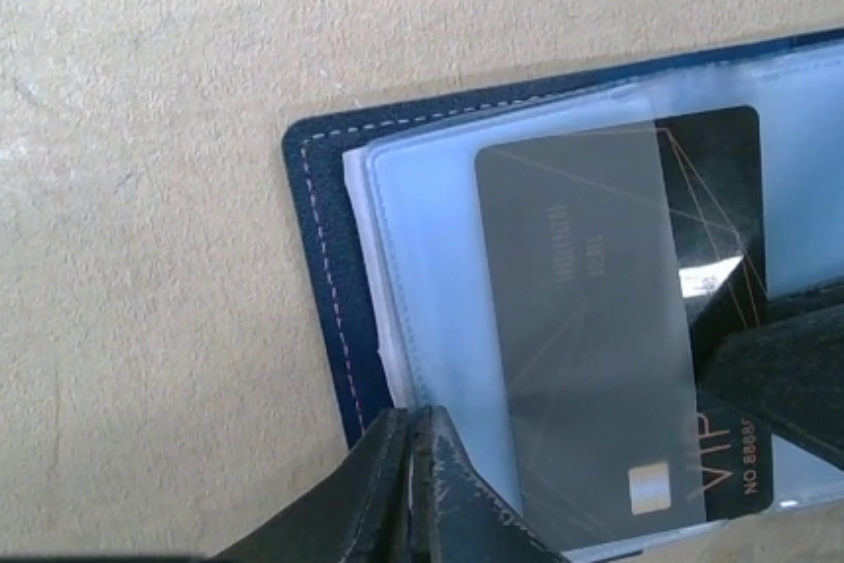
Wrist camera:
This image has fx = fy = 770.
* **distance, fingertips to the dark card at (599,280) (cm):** 4.5
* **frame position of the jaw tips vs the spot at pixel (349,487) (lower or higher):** higher
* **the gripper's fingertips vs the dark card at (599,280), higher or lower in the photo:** lower
